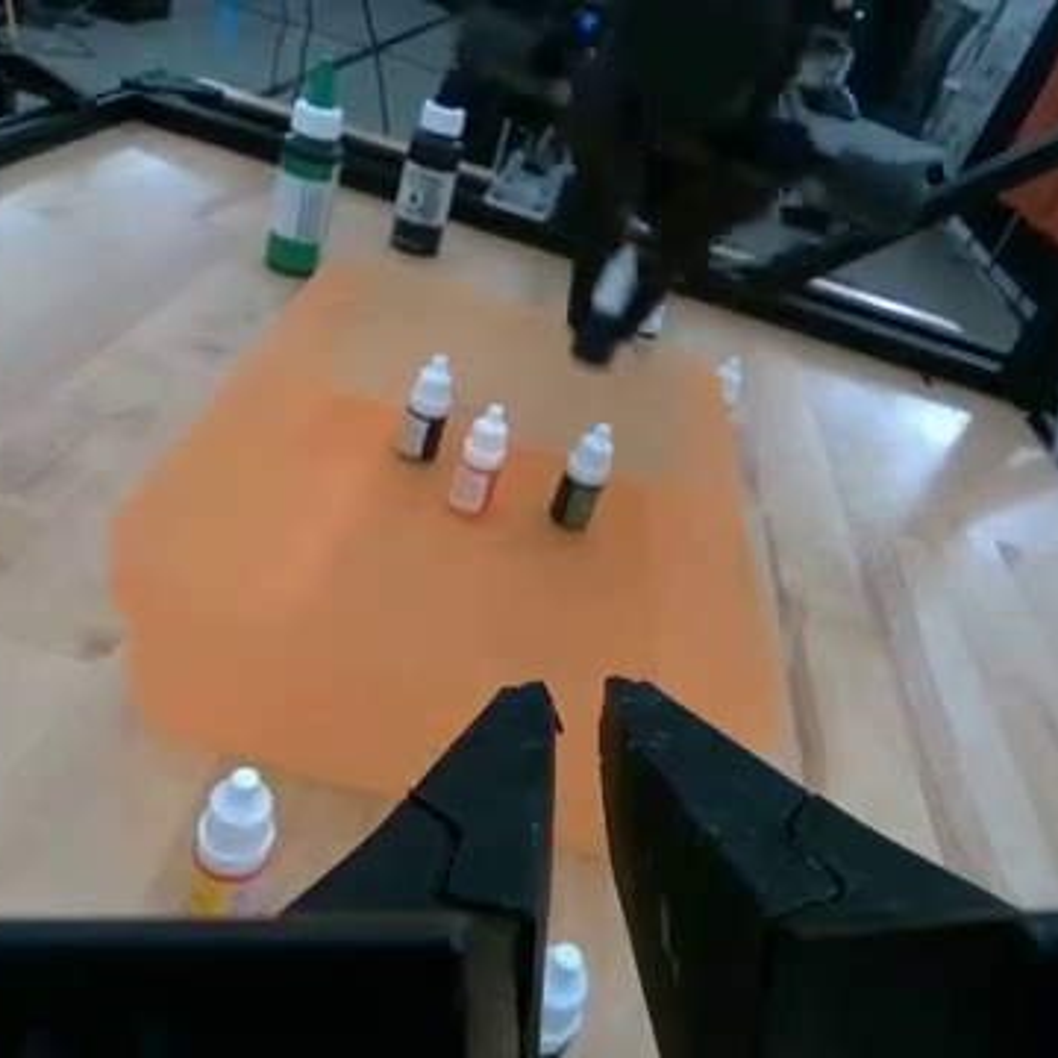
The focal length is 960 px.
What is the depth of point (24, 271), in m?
0.487
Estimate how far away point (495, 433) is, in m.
0.405
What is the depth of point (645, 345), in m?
0.632
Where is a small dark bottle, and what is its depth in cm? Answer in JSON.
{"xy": [430, 171], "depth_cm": 62.5}
